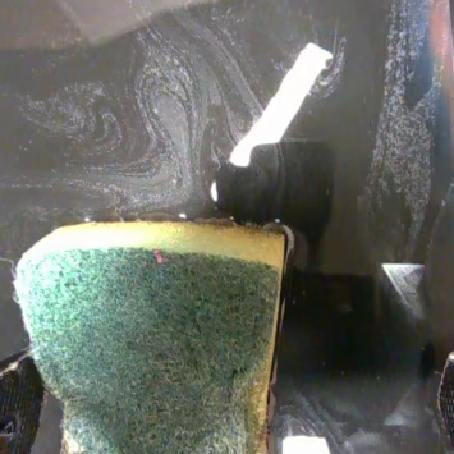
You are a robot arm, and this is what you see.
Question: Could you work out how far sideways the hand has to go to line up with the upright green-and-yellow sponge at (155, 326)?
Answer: Left: 0.017 m.

